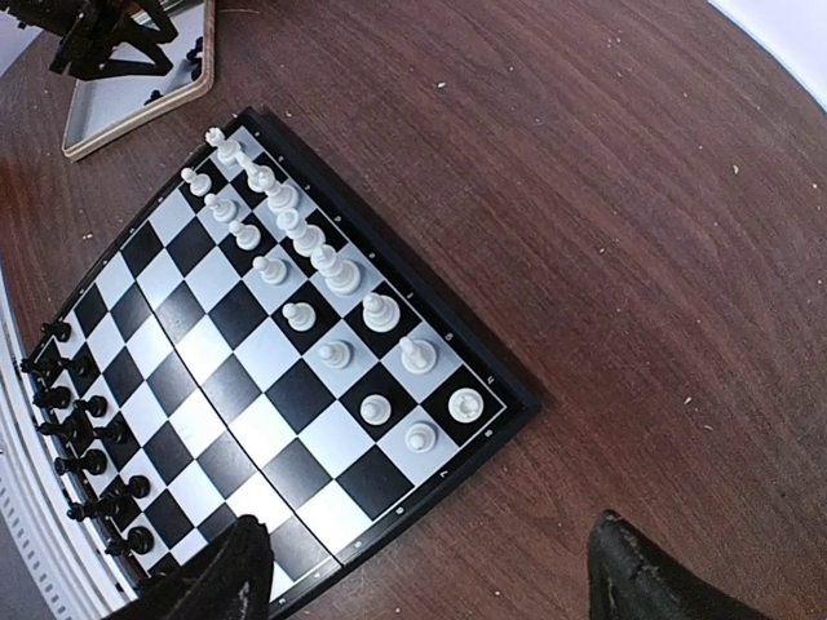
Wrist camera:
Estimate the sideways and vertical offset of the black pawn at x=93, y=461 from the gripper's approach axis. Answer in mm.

left 224, down 101

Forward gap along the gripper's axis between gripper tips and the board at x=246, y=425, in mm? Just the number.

123

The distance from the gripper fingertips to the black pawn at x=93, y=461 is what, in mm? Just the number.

266

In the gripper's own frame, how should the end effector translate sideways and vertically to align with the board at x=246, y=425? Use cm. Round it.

left 10, down 7

